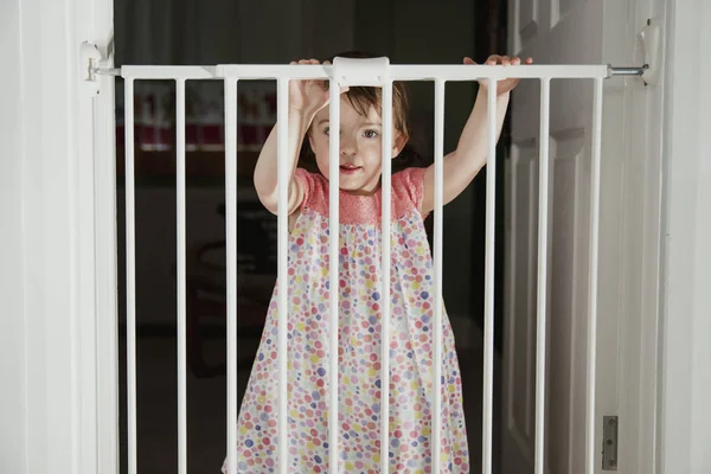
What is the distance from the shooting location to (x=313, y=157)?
1.74 metres

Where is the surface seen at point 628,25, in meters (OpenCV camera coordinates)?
(0.38, -0.29, 1.12)

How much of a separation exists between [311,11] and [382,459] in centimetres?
121

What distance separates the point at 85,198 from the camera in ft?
3.45

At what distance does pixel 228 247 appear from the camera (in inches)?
39.8

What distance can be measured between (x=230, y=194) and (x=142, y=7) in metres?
1.09

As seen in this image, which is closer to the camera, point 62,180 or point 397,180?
point 62,180

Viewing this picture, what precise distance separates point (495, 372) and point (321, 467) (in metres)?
0.76

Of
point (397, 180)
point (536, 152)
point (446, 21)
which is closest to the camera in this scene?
point (397, 180)

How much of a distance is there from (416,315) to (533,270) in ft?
1.46

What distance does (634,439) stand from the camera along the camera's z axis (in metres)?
1.10

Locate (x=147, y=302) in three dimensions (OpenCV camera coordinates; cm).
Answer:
(-50, 16, 197)

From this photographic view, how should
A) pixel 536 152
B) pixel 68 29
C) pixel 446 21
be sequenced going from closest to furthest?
pixel 68 29 < pixel 536 152 < pixel 446 21

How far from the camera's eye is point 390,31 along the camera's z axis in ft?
6.26

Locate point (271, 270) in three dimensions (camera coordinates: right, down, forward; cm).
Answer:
(-20, 8, 196)

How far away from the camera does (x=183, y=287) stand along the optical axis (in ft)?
3.36

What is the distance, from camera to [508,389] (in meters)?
1.79

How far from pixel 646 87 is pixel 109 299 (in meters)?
0.77

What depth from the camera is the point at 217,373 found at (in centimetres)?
198

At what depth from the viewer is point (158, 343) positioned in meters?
1.99

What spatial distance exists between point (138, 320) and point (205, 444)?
1.15 feet

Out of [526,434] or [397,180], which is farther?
[526,434]
